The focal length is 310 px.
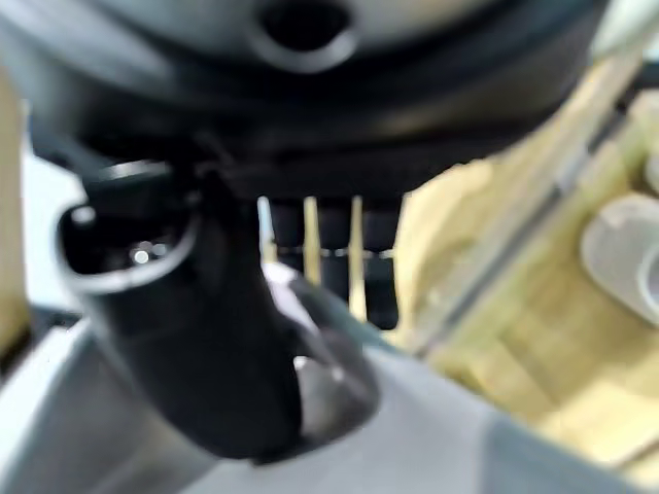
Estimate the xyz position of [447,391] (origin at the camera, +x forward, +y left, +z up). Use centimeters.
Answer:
(7.4, -2.8, -3.2)

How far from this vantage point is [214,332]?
2.42 inches

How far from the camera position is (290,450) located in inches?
3.32

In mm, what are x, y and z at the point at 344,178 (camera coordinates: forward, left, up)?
(66, -3, 16)

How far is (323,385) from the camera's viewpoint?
9.1 centimetres

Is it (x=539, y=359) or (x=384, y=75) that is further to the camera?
(x=539, y=359)

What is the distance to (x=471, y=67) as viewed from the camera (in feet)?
0.147

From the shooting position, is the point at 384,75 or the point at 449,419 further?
the point at 449,419

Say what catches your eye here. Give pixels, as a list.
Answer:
- grey slipper (443, 443)

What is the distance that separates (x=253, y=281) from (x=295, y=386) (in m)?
0.034

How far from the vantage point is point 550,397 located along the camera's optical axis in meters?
0.439

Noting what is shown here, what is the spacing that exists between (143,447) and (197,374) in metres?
0.046

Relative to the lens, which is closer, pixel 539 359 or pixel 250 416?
pixel 250 416

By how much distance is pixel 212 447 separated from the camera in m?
0.080

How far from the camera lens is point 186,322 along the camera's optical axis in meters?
0.058

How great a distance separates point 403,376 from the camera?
7.8 cm

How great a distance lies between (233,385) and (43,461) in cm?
5.2

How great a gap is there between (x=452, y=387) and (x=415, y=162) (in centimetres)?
5.4
